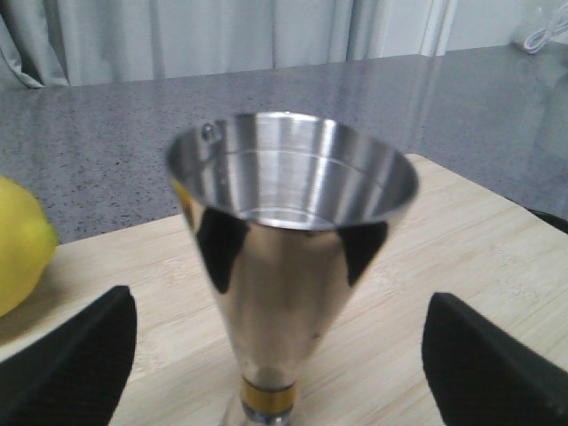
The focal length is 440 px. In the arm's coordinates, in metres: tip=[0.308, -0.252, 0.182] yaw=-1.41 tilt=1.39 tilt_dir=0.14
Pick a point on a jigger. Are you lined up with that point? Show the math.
Jigger: at (293, 199)
Spot straight below the gripper: (283, 319)
Error right in the image: about -0.002 m
Error up in the image: about 0.000 m
Image right, in the arm's axes = (cos(yaw), sin(yaw)) = (cos(-1.41), sin(-1.41)) = (0.160, -0.987)
Image up, in the arm's axes = (-sin(yaw), cos(yaw)) = (0.987, 0.160)
Move = error right * image right + error up * image up = -0.002 * (0.160, -0.987) + 0.000 * (0.987, 0.160) = (0.000, 0.002) m
Target = tip + move = (0.308, -0.252) + (0.000, 0.002) = (0.308, -0.250) m
Length of the move = sqrt(0.000^2 + 0.002^2) = 0.002 m
Lined up (within 0.02 m)? 0.002 < 0.02, so yes
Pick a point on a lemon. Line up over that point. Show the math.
Lemon: at (28, 239)
Spot straight below the gripper: (283, 319)
Error right in the image: about -0.091 m
Error up in the image: about 0.048 m
Image right, in the arm's axes = (cos(yaw), sin(yaw)) = (cos(-1.41), sin(-1.41)) = (0.160, -0.987)
Image up, in the arm's axes = (-sin(yaw), cos(yaw)) = (0.987, 0.160)
Move = error right * image right + error up * image up = -0.091 * (0.160, -0.987) + 0.048 * (0.987, 0.160) = (0.033, 0.097) m
Target = tip + move = (0.308, -0.252) + (0.033, 0.097) = (0.341, -0.155) m
Length of the move = sqrt(0.033^2 + 0.097^2) = 0.102 m
Lined up before moving (within 0.02 m)? 0.102 >= 0.02, so no
